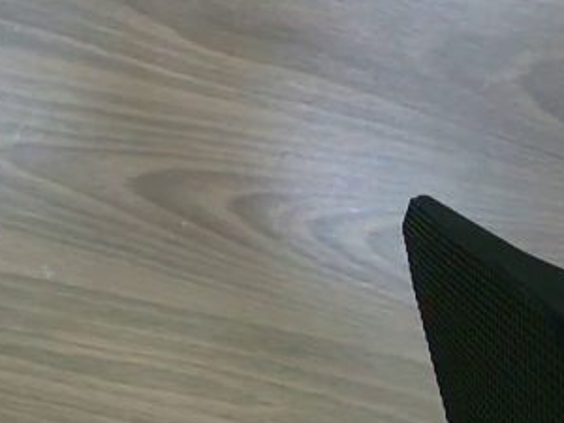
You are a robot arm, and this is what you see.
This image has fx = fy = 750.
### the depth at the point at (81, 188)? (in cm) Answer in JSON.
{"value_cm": 25.0}

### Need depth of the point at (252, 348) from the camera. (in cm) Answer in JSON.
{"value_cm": 28.0}

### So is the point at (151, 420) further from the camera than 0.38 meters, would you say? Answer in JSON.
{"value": false}

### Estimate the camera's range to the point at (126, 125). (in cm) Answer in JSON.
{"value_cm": 24.4}

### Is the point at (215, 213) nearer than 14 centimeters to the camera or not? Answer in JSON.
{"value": false}

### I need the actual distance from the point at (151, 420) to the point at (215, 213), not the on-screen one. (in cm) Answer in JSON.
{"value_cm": 8.6}

